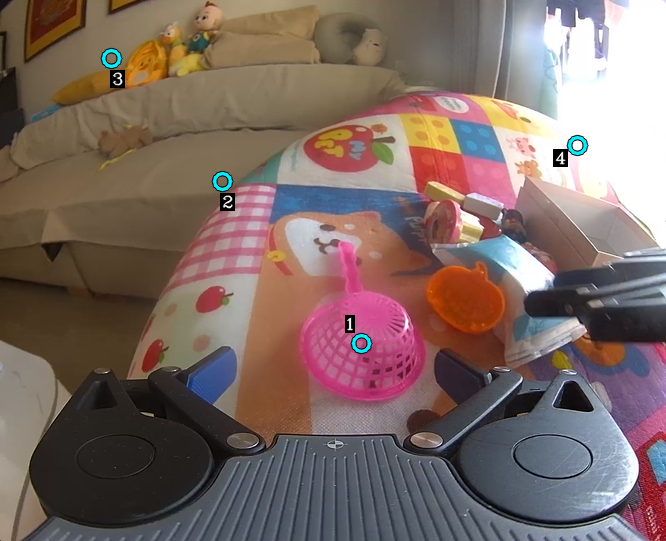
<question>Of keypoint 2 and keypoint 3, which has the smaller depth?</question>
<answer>keypoint 2</answer>
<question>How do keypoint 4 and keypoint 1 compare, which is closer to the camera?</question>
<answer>keypoint 1</answer>
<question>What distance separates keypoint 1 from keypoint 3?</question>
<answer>1917 mm</answer>
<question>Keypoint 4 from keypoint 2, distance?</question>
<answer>882 mm</answer>
